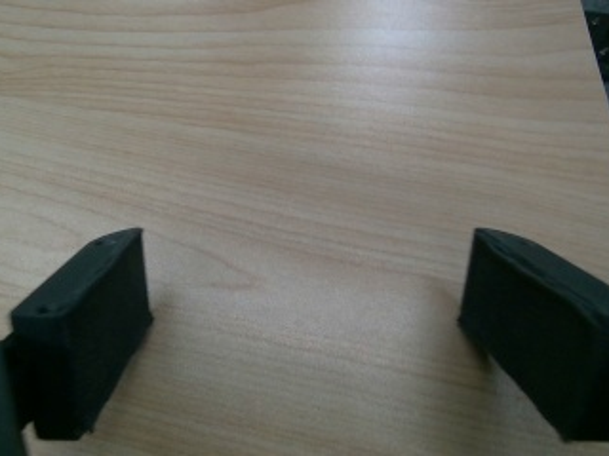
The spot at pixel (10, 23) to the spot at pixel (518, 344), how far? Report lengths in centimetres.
20
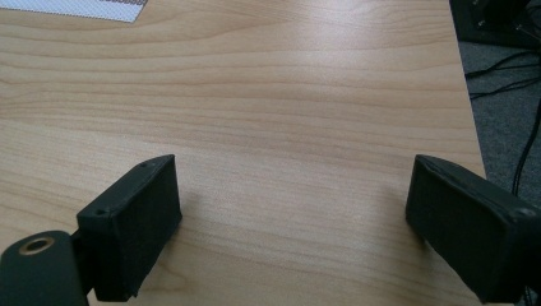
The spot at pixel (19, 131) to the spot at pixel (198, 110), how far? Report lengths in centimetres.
8
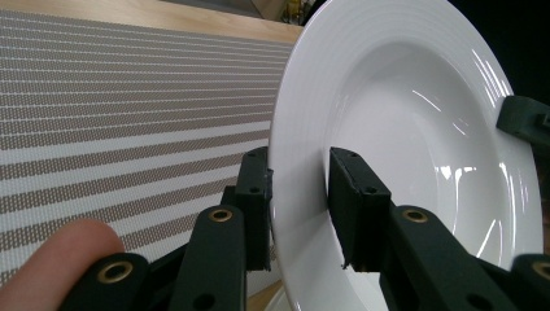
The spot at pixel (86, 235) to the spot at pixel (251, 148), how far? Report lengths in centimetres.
22
